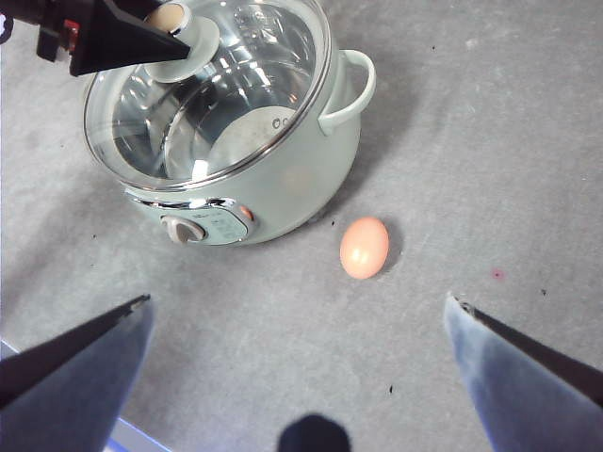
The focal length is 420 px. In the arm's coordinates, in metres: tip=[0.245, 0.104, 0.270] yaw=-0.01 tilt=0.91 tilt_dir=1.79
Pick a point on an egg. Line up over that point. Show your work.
Egg: pixel (365, 242)
Where the gripper would land: (390, 401)
Gap right in the picture ≈ -0.007 m
Gap up in the picture ≈ 0.124 m
Picture right, in the arm's axes = (cos(yaw), sin(yaw)) = (cos(-0.01), sin(-0.01)) = (1.000, -0.010)
Picture up, in the arm's axes = (-sin(yaw), cos(yaw)) = (0.010, 1.000)
Move = gap right · picture right + gap up · picture up = -0.007 · (1.000, -0.010) + 0.124 · (0.010, 1.000) = (-0.006, 0.124) m
New position = tip + move = (0.245, 0.104) + (-0.006, 0.124) = (0.239, 0.228) m
Length of the move = √((-0.006)² + 0.124²) = 0.124 m
Already lined up (within 0.02 m)? 0.124 ≥ 0.02, so no
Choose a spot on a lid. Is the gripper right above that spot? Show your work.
Lid: pixel (172, 124)
Where the gripper would land: (390, 401)
Gap right in the picture ≈ -0.204 m
Gap up in the picture ≈ 0.274 m
Picture right, in the arm's axes = (cos(yaw), sin(yaw)) = (cos(-0.01), sin(-0.01)) = (1.000, -0.010)
Picture up, in the arm's axes = (-sin(yaw), cos(yaw)) = (0.010, 1.000)
Move = gap right · picture right + gap up · picture up = -0.204 · (1.000, -0.010) + 0.274 · (0.010, 1.000) = (-0.201, 0.276) m
New position = tip + move = (0.245, 0.104) + (-0.201, 0.276) = (0.044, 0.380) m
Length of the move = √((-0.201)² + 0.276²) = 0.341 m
Lined up (within 0.02 m)? 0.341 ≥ 0.02, so no
